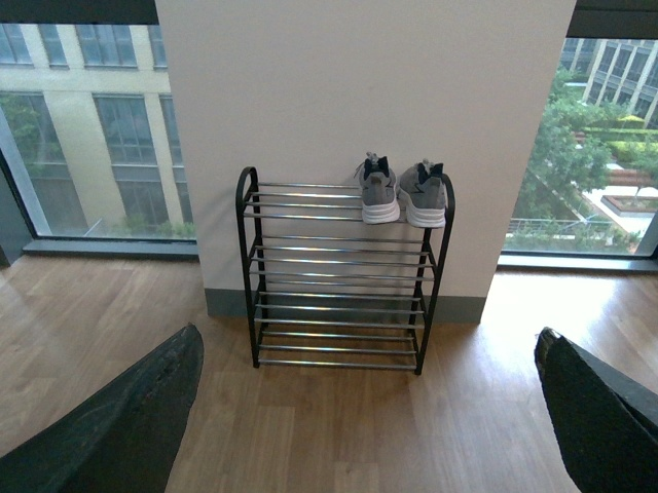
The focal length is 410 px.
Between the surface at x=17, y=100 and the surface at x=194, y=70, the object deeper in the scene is the surface at x=17, y=100.
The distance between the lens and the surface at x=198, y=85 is 0.91 m.
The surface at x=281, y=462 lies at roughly 0.86 m from the camera.
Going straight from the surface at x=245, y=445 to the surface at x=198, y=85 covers 0.80 m.
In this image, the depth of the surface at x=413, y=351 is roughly 1.11 m.
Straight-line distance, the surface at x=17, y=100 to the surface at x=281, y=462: 1.50 m.
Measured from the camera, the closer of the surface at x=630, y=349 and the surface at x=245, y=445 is the surface at x=245, y=445.
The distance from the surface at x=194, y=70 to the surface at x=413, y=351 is 0.87 m.
